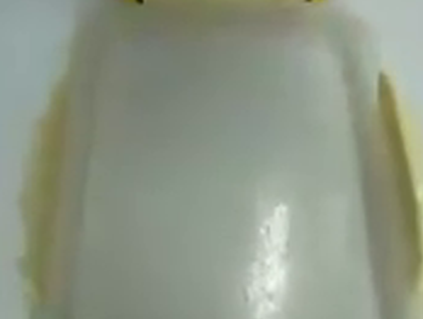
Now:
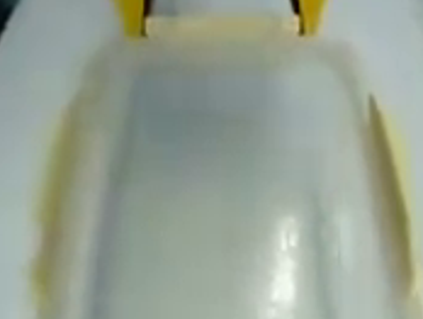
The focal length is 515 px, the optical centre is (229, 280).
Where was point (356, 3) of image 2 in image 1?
out of view
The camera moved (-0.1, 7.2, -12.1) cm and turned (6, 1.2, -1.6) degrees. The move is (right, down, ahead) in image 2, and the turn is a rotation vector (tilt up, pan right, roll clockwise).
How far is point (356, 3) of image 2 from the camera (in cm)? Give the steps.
Same point in image 1: out of view, so can't triangulate
Estimated depth: about 34.7 cm
